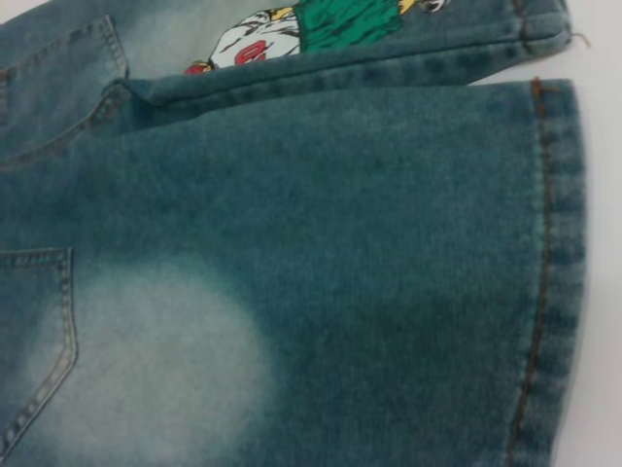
Q1. Which is closer to where the photo was taken from, the spot at pixel (526, 120) or the spot at pixel (227, 188)?
A1. spot at pixel (526, 120)

Q2. I want the one farther from the camera, the spot at pixel (495, 185) or the spot at pixel (177, 343).
A2. spot at pixel (177, 343)

Q3. Can you tell how far the spot at pixel (339, 268) is from the camera, in cm? Just the number.
A3. 20.2

Q4. How far into the scene is the spot at pixel (499, 67), counting from the camera, in cm? Just the number.
A4. 20.2

Q5. Can you measure the spot at pixel (227, 188) to the spot at pixel (499, 67), in cm? Just the number.
A5. 11.1

Q6. What's the distance to the spot at pixel (369, 449) from the camera position, in cm? Just the number.
A6. 18.6

